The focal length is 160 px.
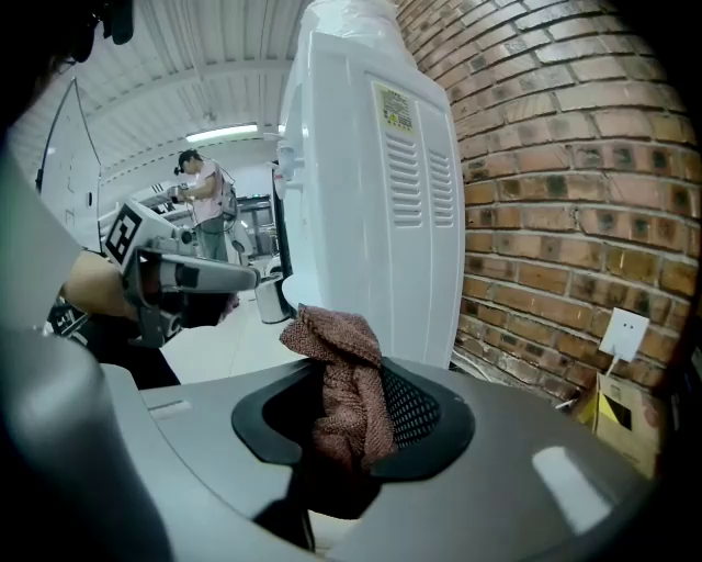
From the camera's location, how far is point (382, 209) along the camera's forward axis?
177mm

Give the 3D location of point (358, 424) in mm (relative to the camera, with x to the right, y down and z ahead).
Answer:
(3, 87, 79)

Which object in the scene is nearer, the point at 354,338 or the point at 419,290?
the point at 354,338

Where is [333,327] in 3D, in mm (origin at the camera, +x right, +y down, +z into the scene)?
(-11, 30, 95)

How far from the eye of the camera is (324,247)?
15.4 centimetres

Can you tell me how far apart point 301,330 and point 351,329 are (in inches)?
1.18

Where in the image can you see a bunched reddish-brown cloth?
(349, 363)

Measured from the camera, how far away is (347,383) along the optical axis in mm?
92

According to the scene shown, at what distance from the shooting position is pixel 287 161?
0.19m

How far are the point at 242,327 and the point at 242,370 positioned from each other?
0.49 metres

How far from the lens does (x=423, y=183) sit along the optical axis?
20.2 centimetres

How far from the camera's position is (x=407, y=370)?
0.273 feet

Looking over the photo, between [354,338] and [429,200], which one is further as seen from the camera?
[429,200]

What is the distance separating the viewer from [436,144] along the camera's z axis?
0.20 metres

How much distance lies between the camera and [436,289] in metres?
0.25

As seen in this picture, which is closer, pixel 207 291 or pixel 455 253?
pixel 207 291

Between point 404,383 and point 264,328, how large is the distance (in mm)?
1222

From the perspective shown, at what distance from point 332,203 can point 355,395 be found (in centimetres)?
15.7
